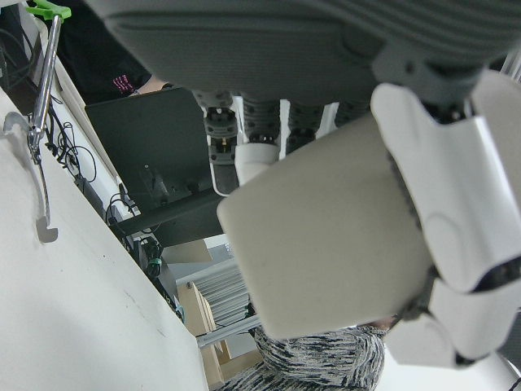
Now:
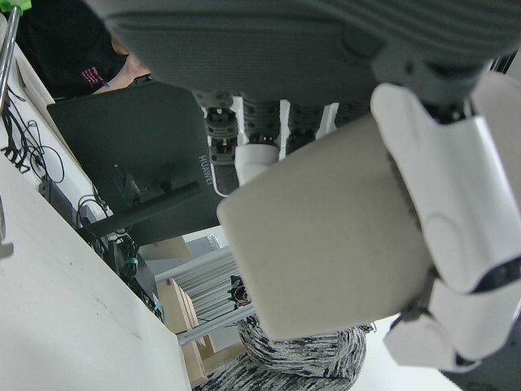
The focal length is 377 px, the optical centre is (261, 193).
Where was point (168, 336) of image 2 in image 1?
[188, 336]
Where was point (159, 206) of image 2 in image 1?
[186, 206]
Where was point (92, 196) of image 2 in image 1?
[120, 197]
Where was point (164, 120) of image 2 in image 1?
[193, 122]
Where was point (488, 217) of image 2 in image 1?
moved
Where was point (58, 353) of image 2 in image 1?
[93, 337]
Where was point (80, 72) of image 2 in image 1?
[112, 79]
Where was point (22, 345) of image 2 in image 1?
[63, 326]
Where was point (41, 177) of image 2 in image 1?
[75, 176]
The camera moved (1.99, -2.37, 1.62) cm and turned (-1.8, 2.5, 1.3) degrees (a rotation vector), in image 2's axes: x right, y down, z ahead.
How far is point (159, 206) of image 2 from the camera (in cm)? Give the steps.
In image 1: (186, 206)
Lens distortion: small
Without the rotation = (186, 206) rotated by (1.8, -2.5, -1.3) degrees = (169, 196)
Shift in x = 169 - 159 = 10 px
Pixels from centre = 169 - 261 = -92 px
Depth = (focal length * move right - pixels from centre * move ahead) / shift = (377 * 1.99 - (-92) * 1.62) / 10 = (750.23 - (-149.04)) / 10 = 899.27 / 10 = 89.9 cm
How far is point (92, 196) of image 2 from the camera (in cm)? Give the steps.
In image 1: (120, 197)
Lens distortion: small
Without the rotation = (120, 197) rotated by (1.8, -2.5, -1.3) degrees = (101, 189)
Shift in x = 101 - 92 = 9 px, too small to triangulate
Depth by eye: about 122.2 cm
